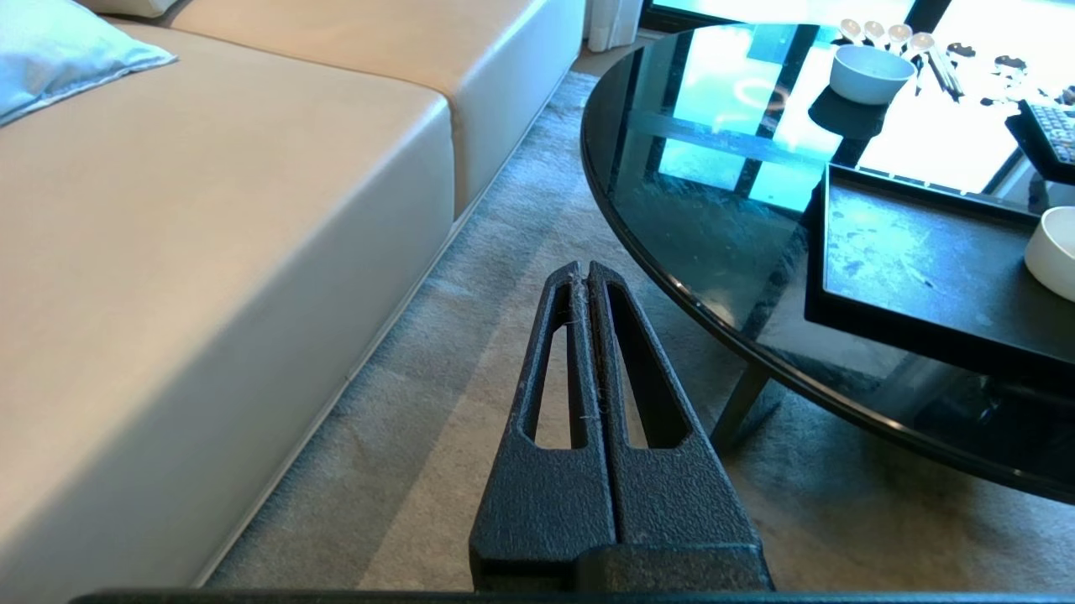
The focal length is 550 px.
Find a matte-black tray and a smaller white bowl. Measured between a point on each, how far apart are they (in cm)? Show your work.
Matte-black tray: at (924, 283), depth ≈ 54.1 cm
Smaller white bowl: at (871, 74), depth ≈ 85.0 cm
Difference in the image plane ≈ 37.2 cm
Depth difference = 85.0 - 54.1 = 30.9 cm
Distance = √(difference in the image plane² + depth difference²) = √(37.2² + 30.9²) = 48.4 cm
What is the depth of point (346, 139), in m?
0.699
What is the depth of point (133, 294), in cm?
49.9
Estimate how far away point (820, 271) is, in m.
0.546
